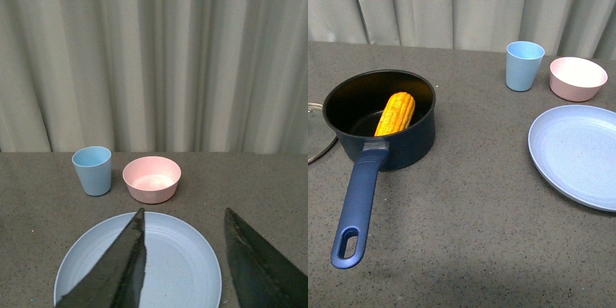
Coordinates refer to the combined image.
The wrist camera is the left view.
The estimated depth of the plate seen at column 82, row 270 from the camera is 37.5cm.
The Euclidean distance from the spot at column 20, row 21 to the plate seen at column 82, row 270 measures 51.5cm.
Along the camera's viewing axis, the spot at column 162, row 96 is 64.6cm out.
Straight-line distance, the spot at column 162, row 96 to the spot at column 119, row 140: 16.8cm.
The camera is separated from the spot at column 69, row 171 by 61.8cm.
